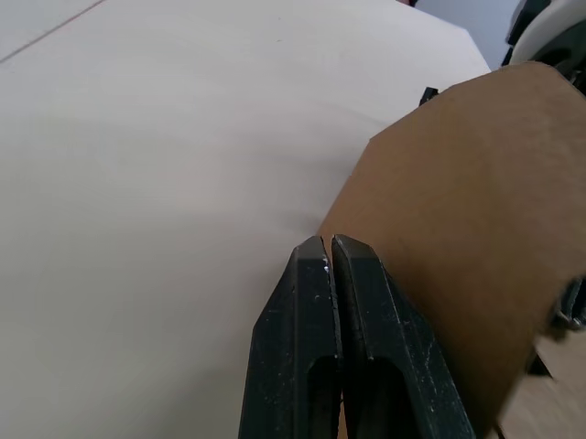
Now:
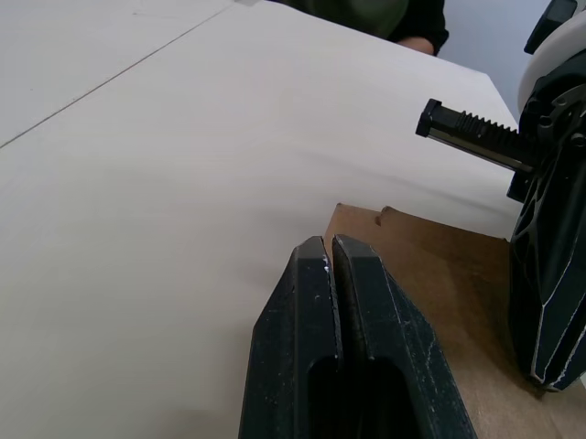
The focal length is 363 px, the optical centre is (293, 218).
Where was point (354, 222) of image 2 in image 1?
[381, 169]
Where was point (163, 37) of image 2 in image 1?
out of view
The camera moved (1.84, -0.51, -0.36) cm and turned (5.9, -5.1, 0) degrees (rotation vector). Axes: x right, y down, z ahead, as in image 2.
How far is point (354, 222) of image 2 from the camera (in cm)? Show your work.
In image 1: (381, 169)
Lens distortion: small
With the camera's turn undone = (381, 169) rotated by (-5.9, 5.1, 0) degrees = (415, 206)
Disparity in x = 415 − 354 = 61 px
Pixels from centre = 415 − 293 = 122 px
Depth = (focal length × move right − pixels from centre × move ahead) ÷ disparity = (363 × 1.84 − 122 × (-0.36)) ÷ 61 = (667.92 − (-43.92)) ÷ 61 = 711.84 ÷ 61 = 11.7 cm
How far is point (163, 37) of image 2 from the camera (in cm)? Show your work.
In image 1: out of view, so can't triangulate
Depth ≈ 36.9 cm
